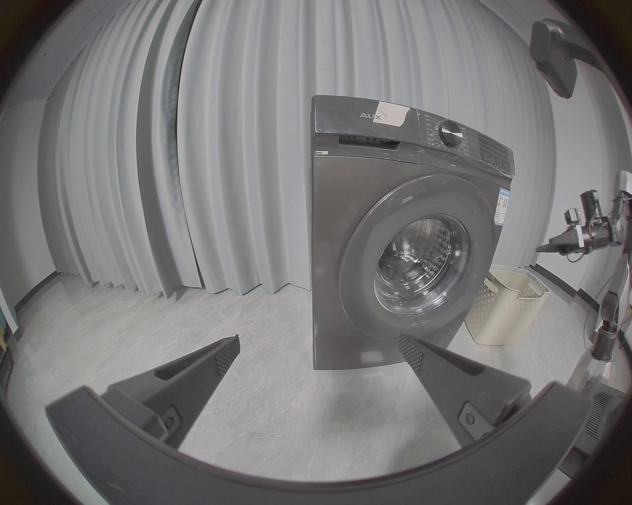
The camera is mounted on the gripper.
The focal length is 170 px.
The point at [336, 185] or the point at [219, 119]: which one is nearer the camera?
The point at [336, 185]
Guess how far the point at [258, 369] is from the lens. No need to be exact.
About 0.59 m
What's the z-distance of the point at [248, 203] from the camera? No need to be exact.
About 0.86 m
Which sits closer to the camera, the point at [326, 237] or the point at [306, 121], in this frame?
The point at [326, 237]
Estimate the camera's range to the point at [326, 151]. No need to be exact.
About 0.29 m
